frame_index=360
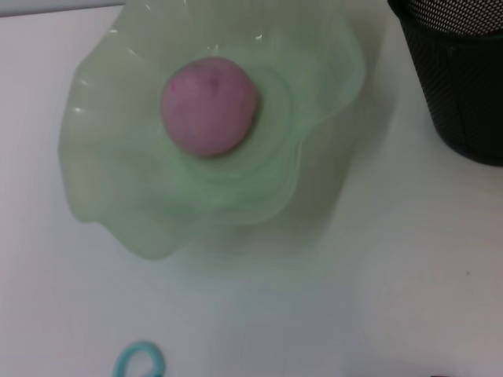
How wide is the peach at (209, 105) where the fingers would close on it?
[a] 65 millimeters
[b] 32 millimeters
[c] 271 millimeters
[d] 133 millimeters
a
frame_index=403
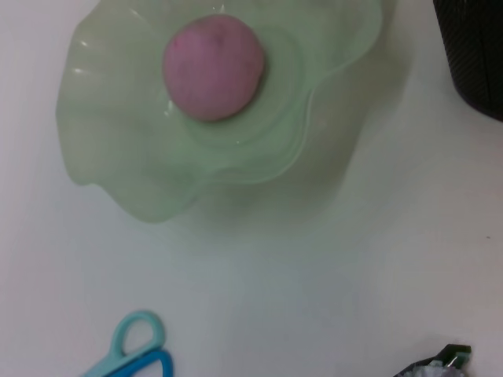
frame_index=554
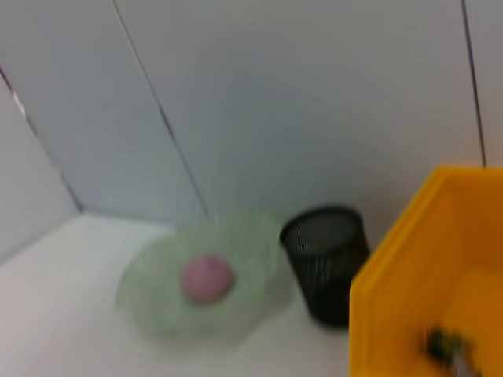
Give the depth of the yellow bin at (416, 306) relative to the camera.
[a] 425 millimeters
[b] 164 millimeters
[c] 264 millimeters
a
